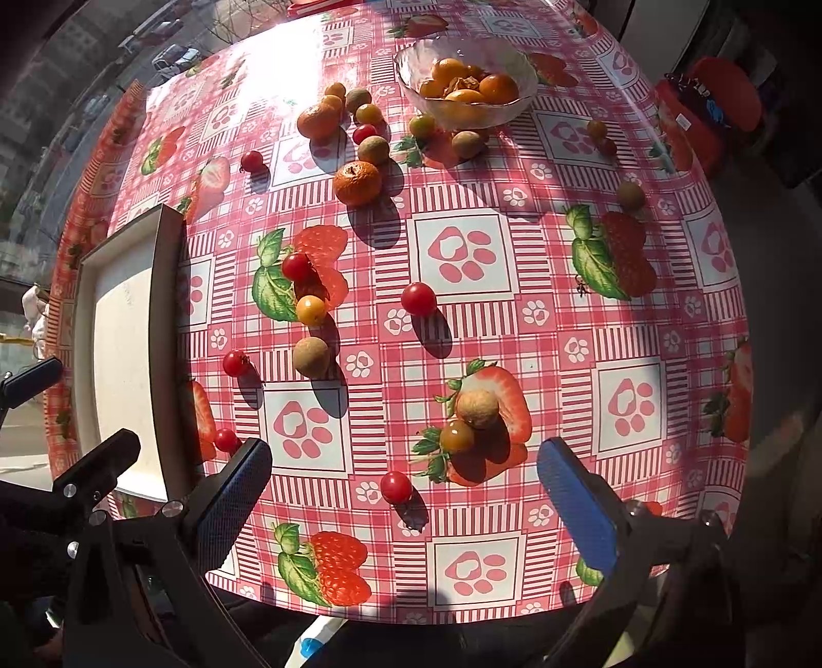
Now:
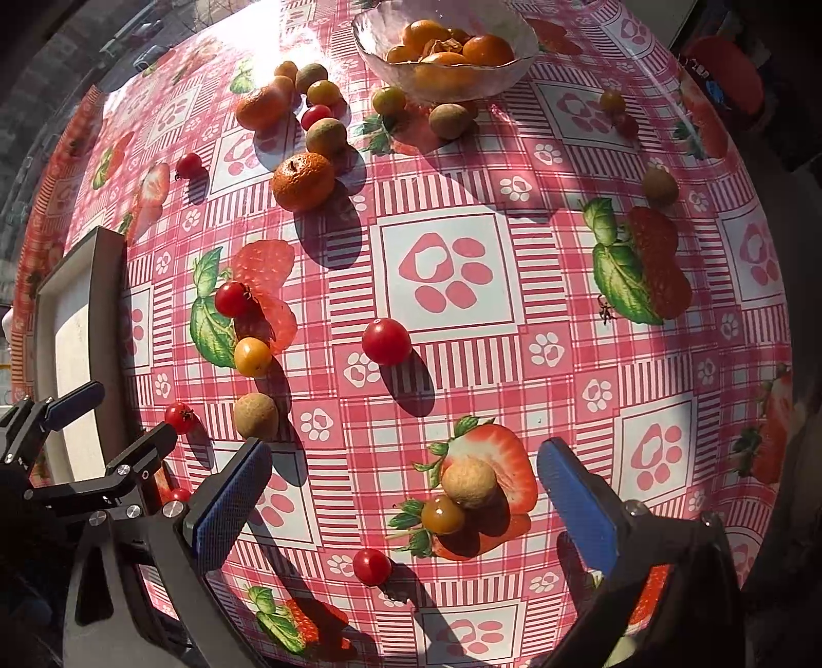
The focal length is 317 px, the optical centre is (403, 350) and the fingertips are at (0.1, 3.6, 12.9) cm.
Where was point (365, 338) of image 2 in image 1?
[404, 296]
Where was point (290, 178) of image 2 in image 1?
[350, 179]
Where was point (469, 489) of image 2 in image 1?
[478, 407]
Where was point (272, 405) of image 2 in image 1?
[326, 347]
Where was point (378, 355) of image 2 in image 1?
[413, 309]
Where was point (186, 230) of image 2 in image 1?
[249, 213]
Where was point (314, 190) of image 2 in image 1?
[367, 190]
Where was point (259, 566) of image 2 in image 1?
[291, 500]
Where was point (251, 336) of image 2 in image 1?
[312, 295]
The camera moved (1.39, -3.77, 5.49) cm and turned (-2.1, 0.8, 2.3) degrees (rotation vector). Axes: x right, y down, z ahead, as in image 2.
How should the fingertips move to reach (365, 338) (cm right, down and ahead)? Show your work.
In image 1: (404, 296)
Lens distortion: small
With the camera's turn undone = (404, 296) rotated by (2.1, -0.8, -2.3) degrees = (397, 284)
Shift in y = 284 - 338 = -54 px
Pixels from centre = 284 - 350 = -66 px
Depth = (focal length * move down - pixels from centre * move ahead) / shift = (317 * (-3.77) - (-66) * 5.49) / (-54) = (-1195.09 - (-362.34)) / (-54) = -832.75 / (-54) = 15.4 cm
Right of the camera = (x - centre x) * depth / focal length = (365 - 403) * 15.4 / 317 = -1.8 cm
Down from the camera = (y - centre y) * depth / focal length = (338 - 350) * 15.4 / 317 = -0.6 cm
From the fingertips = (right, down, depth) - fingertips = (-1.8, -0.6, 15.4) - (0.1, 3.6, 12.9) = (-1.9, -4.2, 2.5) cm
Is that point where the fingertips would close? no
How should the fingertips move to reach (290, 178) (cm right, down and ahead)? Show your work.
In image 1: (350, 179)
Lens distortion: too large to triangulate
Depth by eye ~ 14.3 cm
Right of the camera ~ -6.0 cm
Down from the camera ~ -9.2 cm
From the fingertips = (right, down, depth) - fingertips = (-6.0, -9.2, 14.3) - (0.1, 3.6, 12.9) = (-6.1, -12.8, 1.4) cm
Is that point where the fingertips would close? no
